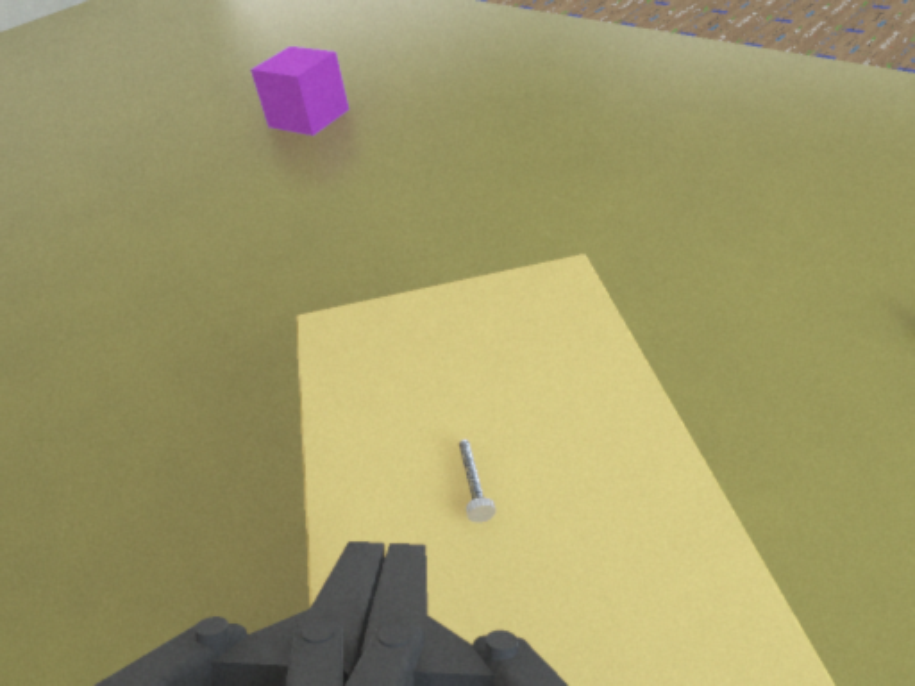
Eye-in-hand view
Verify: TCP axis passes within 2.7 centimeters of the bolt. Return a boolean.
Answer:
true
Is the spot at pixel (596,474) rightward of where the gripper currently is? Return a boolean.
Answer:
true
fingertips to the box seen at (558,474), full move in tool frame pls
I need it in cm. Number only. Use signs: + is right and down and forward.
Answer:
+3.8, -0.3, +5.5
